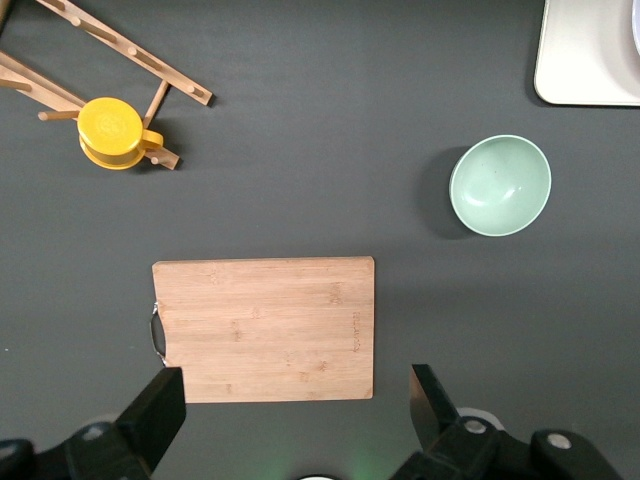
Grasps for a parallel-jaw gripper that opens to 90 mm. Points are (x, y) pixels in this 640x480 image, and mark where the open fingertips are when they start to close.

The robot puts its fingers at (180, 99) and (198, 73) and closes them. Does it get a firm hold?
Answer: Yes

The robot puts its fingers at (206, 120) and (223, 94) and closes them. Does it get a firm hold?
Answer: No

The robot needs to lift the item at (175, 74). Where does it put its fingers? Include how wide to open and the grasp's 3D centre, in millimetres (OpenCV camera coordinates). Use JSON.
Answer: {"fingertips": [[180, 98], [188, 68]], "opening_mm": 40, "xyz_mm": [-185, -216, 517]}

